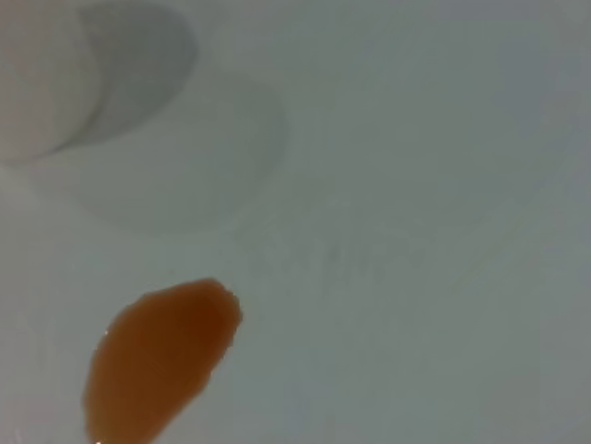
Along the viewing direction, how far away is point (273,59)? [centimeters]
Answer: ~33.9 centimeters
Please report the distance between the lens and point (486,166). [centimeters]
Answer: ~28.8 centimeters
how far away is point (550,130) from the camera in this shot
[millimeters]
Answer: ~290 millimeters
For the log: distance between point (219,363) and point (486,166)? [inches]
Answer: ~3.9 inches
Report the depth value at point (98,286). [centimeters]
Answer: ~29.8 centimeters
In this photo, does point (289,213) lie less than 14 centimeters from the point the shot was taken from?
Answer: No
